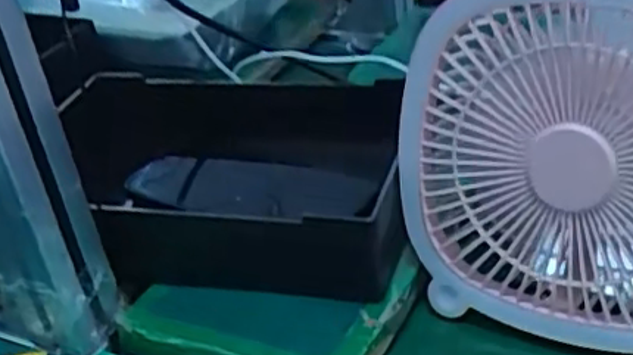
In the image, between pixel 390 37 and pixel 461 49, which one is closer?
pixel 461 49

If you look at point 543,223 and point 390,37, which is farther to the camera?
point 390,37

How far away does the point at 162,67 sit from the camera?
2.483 feet

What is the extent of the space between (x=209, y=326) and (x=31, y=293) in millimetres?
98

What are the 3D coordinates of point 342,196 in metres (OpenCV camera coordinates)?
(0.018, 0.013, 0.587)

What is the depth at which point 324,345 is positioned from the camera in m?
0.446

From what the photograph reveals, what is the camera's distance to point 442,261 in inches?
19.01

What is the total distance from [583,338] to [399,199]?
12.4 cm

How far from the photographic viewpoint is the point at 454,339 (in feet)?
1.589

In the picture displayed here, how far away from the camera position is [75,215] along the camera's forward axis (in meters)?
0.455

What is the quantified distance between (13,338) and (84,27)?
340 mm

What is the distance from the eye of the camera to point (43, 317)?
0.480m

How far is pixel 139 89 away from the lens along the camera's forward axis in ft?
2.164

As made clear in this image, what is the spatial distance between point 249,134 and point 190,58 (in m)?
0.138

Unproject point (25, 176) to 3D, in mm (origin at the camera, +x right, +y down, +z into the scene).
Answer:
(-145, -1, 428)

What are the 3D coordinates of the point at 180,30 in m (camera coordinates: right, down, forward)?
(-0.114, -0.123, 0.718)

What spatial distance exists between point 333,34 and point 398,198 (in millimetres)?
409

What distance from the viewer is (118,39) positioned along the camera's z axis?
0.753 metres

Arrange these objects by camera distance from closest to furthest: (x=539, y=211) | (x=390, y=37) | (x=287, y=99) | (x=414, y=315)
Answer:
1. (x=539, y=211)
2. (x=414, y=315)
3. (x=287, y=99)
4. (x=390, y=37)

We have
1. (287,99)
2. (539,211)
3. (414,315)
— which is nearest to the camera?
(539,211)

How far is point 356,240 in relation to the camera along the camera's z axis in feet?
1.718

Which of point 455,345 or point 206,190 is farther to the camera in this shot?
point 206,190

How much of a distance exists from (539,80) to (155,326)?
249mm
